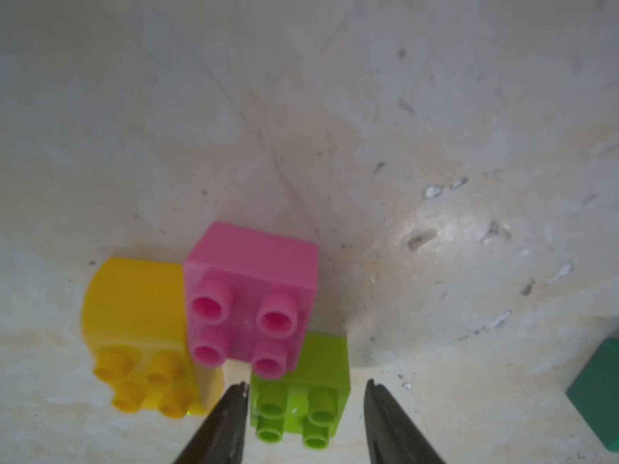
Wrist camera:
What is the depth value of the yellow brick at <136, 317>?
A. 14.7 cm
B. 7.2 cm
B. 7.2 cm
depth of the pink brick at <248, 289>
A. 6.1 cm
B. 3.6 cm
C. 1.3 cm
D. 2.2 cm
A. 6.1 cm
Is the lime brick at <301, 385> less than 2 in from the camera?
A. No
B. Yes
A. No
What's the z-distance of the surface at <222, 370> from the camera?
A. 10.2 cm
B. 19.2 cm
A. 10.2 cm
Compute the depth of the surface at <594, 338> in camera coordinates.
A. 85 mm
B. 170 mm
A. 85 mm
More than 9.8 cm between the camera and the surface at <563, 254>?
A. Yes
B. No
B. No
